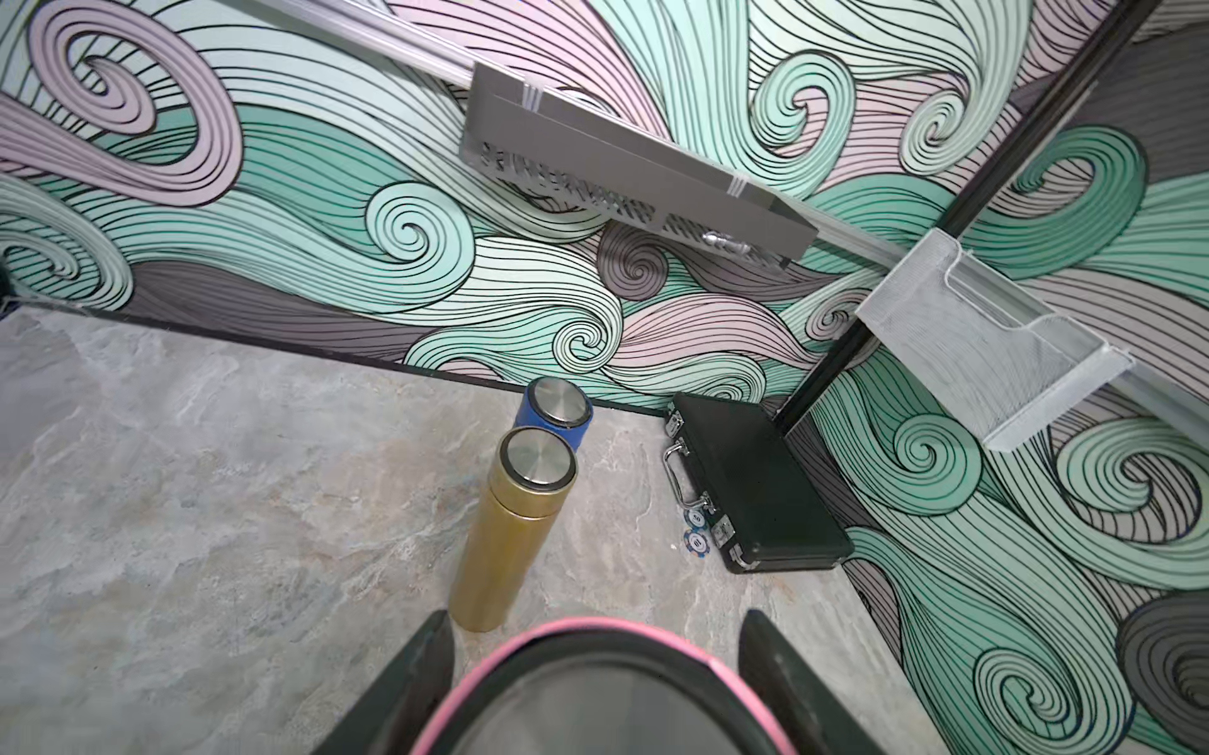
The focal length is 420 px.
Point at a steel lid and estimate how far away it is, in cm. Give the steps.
Pixel: (560, 402)
Endpoints: (537, 379), (582, 423)
Span in pixels = √((582 - 537)² + (423 - 379)²) = 63 px
Physical span ≈ 5.5 cm
Distance from the camera = focal length · physical span / span in pixels = 420 · 5.5 / 63 = 36.7 cm
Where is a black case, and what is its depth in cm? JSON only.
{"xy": [774, 530], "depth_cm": 59.9}
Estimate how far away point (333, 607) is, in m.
0.40
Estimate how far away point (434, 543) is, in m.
0.48
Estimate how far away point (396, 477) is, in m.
0.52
